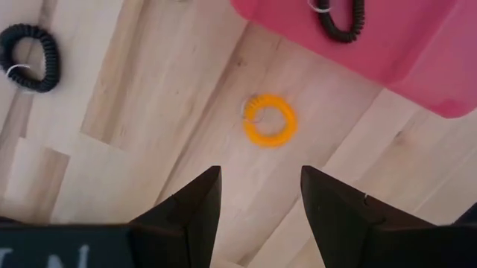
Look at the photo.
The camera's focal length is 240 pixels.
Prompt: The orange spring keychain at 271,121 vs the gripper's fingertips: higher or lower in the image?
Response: Higher

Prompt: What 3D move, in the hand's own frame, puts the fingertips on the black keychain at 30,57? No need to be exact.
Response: 18 cm left / 5 cm up / 11 cm forward

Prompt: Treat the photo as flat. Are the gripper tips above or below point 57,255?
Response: Above

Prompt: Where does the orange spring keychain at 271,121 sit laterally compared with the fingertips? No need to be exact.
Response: 2 cm right

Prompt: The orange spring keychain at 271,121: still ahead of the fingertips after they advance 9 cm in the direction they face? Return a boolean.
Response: True

